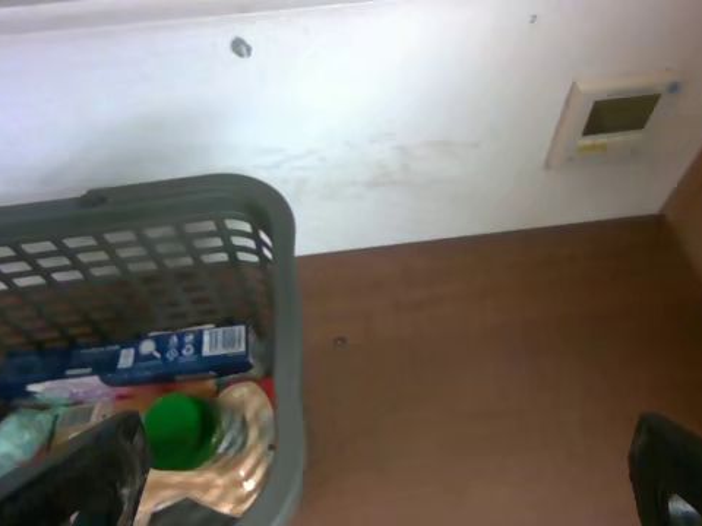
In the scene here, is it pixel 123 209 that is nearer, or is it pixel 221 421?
pixel 123 209

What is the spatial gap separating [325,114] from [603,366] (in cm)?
46.0

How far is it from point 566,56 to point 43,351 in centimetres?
64.3

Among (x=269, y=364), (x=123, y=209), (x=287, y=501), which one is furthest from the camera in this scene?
(x=269, y=364)

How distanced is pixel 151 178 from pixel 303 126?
0.191m

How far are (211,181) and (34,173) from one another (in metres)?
0.261

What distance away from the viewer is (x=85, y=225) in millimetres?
437

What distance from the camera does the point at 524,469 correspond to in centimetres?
52.1

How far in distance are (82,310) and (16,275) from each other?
0.239 feet

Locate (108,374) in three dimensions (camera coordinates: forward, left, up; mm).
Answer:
(519, 252, -117)

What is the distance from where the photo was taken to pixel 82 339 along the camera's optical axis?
22.44 inches

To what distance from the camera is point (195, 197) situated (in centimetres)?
42.2

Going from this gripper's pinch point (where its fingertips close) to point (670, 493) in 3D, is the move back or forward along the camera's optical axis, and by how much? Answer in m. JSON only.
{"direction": "back", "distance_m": 0.018}

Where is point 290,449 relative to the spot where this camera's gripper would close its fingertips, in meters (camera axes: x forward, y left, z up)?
(0.196, 0.044, -0.078)

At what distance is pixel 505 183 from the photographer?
62.6 centimetres

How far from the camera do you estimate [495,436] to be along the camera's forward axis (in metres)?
0.545

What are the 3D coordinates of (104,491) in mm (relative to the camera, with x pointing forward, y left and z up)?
(85, 42, -39)

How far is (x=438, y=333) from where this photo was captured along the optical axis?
2.051 feet

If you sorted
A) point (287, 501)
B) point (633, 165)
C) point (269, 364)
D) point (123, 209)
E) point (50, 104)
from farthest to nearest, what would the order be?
point (633, 165) → point (269, 364) → point (50, 104) → point (123, 209) → point (287, 501)

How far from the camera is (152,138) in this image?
1.712ft

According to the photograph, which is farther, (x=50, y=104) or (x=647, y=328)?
(x=647, y=328)

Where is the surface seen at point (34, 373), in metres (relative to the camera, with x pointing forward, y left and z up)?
(0.526, 0.331, -0.116)

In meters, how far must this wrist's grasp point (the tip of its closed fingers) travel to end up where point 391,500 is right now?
0.482

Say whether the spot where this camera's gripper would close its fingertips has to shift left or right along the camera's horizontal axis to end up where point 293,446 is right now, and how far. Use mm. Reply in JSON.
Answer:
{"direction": "left", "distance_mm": 42}

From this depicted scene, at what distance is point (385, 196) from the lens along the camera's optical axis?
62.5cm

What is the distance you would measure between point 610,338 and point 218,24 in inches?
22.91
